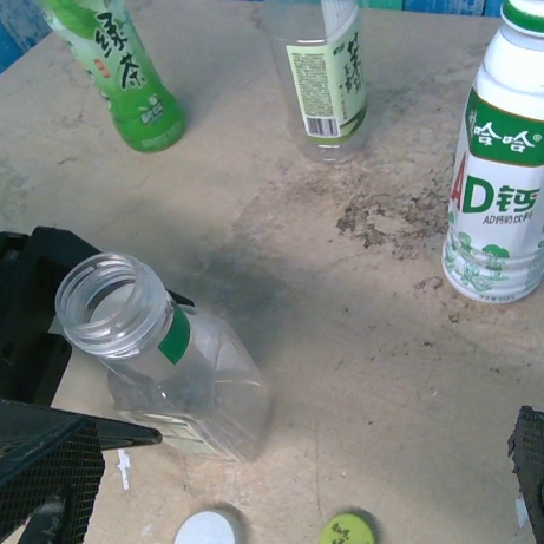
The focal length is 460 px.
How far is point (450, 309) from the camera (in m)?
0.318
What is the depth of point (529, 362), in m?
0.288
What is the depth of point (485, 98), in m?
0.204
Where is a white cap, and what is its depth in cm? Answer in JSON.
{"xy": [208, 543], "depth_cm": 26.0}
